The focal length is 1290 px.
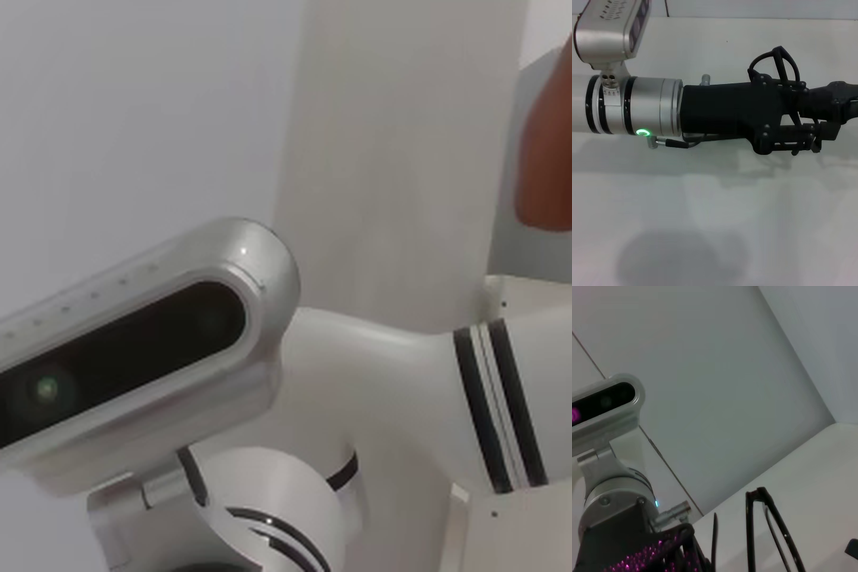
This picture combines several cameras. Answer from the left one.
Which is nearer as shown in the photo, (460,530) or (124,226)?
(124,226)

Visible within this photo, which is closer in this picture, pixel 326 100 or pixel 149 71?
pixel 149 71

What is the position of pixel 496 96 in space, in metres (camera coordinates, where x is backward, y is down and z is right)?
(-1.797, -0.261, 0.289)

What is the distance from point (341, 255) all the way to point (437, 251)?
0.432 ft

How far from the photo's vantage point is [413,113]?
1773mm

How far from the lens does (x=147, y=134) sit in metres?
0.76

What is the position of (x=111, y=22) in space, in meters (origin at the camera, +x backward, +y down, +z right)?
(-0.753, -0.155, -0.103)

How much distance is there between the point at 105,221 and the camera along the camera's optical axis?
2.470ft

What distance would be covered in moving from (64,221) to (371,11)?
1095 millimetres

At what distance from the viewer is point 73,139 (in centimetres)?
75.0

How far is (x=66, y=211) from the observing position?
74.9 centimetres

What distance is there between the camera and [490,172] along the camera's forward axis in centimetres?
178.9

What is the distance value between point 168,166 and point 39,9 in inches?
4.63

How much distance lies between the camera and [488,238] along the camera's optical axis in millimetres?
1791

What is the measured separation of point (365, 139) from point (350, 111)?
4.2 centimetres

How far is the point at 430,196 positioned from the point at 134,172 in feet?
3.48

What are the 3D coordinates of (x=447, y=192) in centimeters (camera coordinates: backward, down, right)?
(-178.0, -12.9, 22.1)

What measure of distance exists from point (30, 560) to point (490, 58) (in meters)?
1.23

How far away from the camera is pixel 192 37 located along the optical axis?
76.2cm

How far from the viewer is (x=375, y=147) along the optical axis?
1.76 metres
